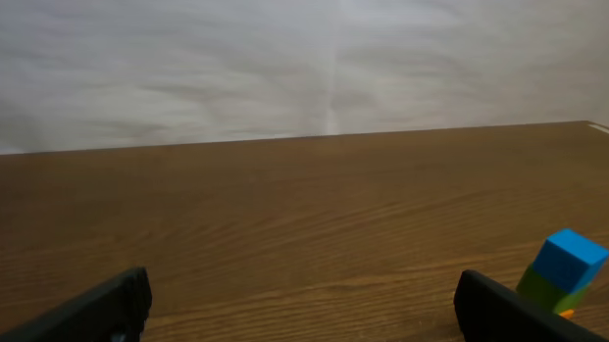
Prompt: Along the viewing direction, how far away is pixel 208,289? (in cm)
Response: Approximately 31.3 cm

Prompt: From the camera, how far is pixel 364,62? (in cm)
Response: Approximately 63.7 cm

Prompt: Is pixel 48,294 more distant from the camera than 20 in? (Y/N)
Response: N

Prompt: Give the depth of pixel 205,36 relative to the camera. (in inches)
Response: Approximately 21.0 in

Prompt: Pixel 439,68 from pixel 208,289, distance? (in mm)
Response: Approximately 639 mm

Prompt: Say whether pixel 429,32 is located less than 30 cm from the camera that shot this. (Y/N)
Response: N

